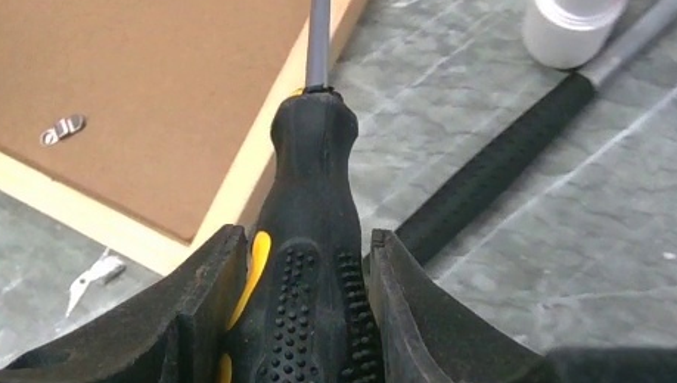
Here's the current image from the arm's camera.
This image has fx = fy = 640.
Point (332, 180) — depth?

about 132 millimeters

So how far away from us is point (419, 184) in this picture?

about 278 millimeters

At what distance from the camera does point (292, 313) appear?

about 109 millimeters

